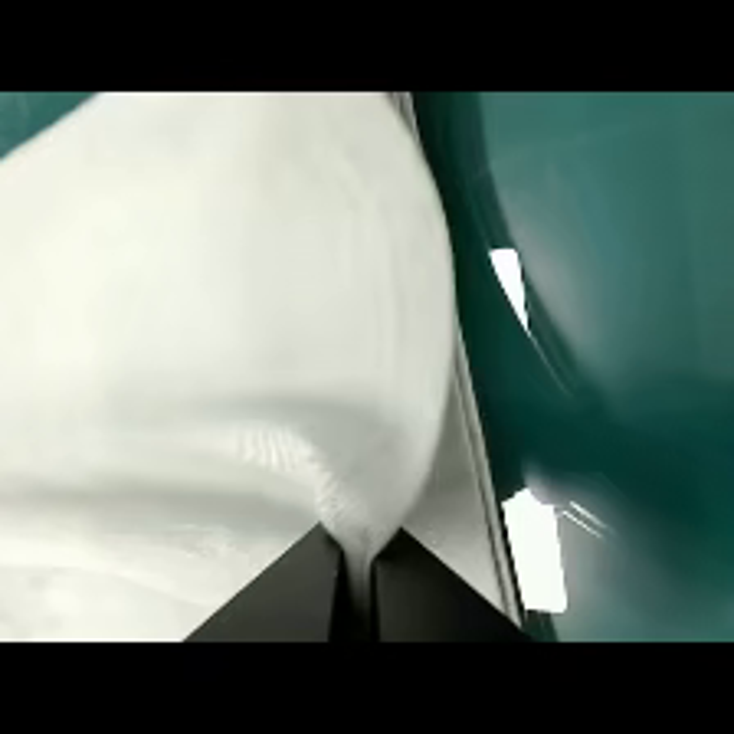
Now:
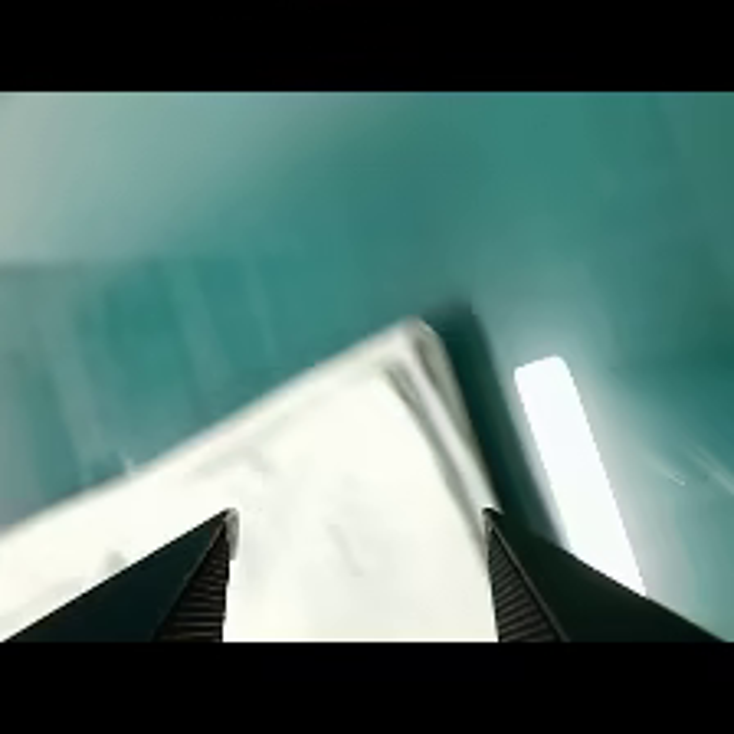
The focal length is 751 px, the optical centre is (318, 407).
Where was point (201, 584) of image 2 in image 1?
on the gripper
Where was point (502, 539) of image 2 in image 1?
on the gripper
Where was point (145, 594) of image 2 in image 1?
on the gripper
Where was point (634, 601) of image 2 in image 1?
on the gripper
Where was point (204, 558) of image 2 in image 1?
on the gripper
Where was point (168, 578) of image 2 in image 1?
on the gripper
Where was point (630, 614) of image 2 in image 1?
on the gripper
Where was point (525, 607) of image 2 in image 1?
on the gripper
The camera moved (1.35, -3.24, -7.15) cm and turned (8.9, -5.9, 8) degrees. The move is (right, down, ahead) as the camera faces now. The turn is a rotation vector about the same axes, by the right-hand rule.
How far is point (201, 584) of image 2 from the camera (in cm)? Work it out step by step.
Same point in image 1: it moves with the camera, so can't triangulate
Depth by eye ≈ 16.7 cm
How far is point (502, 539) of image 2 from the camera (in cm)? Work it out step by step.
Same point in image 1: it moves with the camera, so can't triangulate
Depth by eye ≈ 17.2 cm
